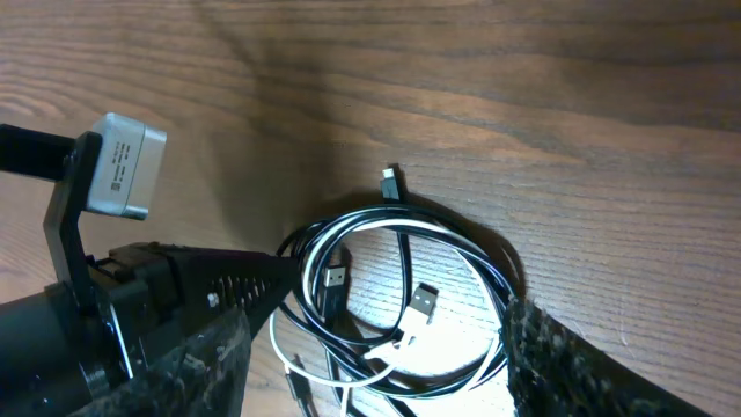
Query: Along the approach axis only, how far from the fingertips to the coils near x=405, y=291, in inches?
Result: The coils near x=405, y=291: 4.2 inches.
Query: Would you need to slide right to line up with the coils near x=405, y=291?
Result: yep
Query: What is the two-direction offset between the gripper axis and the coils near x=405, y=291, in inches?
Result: You'd move 0.9 inches to the right and 2.5 inches down.
